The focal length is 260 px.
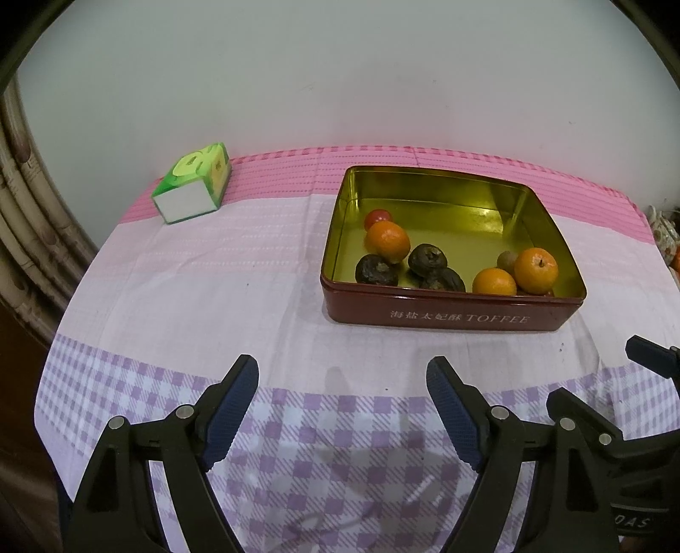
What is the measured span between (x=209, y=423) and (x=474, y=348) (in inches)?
7.85

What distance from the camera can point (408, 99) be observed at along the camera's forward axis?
0.34 meters

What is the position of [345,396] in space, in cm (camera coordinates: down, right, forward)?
(8.0, 0.3, 18.2)

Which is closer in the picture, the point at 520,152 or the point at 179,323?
the point at 179,323

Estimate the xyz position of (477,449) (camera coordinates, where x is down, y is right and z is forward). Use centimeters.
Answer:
(4.9, 4.1, 6.0)

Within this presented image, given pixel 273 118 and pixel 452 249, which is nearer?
pixel 452 249

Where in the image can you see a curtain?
[25, 204]

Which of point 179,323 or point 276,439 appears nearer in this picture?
point 276,439

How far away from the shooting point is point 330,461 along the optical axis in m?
0.15

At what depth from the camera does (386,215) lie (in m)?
0.26

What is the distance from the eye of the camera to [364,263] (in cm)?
21.6

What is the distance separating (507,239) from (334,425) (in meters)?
0.27

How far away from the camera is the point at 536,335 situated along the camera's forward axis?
7.57 inches

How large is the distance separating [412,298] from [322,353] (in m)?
0.08

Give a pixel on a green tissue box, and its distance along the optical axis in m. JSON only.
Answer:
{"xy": [194, 184], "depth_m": 0.303}

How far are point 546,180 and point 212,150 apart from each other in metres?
0.59

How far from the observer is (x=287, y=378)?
19.3 cm

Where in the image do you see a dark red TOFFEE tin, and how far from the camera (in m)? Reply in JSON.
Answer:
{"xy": [459, 317], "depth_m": 0.191}

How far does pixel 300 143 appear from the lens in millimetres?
424

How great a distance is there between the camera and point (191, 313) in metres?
0.24
